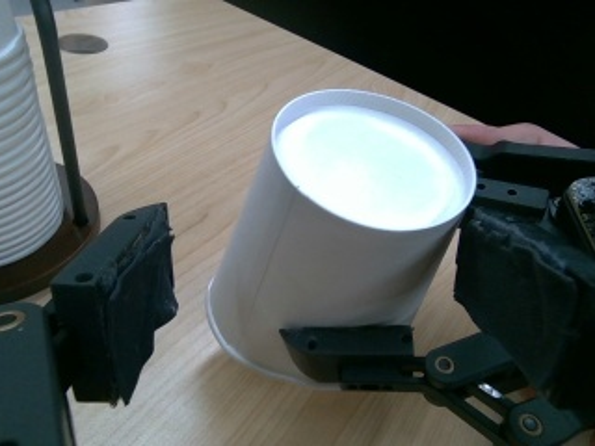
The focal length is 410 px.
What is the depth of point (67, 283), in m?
0.065
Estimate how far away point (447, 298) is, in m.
0.251
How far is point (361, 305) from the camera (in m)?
0.118
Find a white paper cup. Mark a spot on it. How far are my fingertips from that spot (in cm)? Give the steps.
Where the fingertips would meet: pixel (309, 249), depth ~ 11.4 cm
White paper cup: pixel (361, 192), depth ~ 10.8 cm
Forward = object depth - fingertip depth = 10.8 - 11.4 = -0.6 cm
Right of the fingertips ~ 1.4 cm
Down from the fingertips ~ -1.6 cm
Distance = sqrt(forward**2 + right**2 + down**2) = sqrt((-0.6)**2 + 1.4**2 + (-1.6)**2) = 2.2 cm
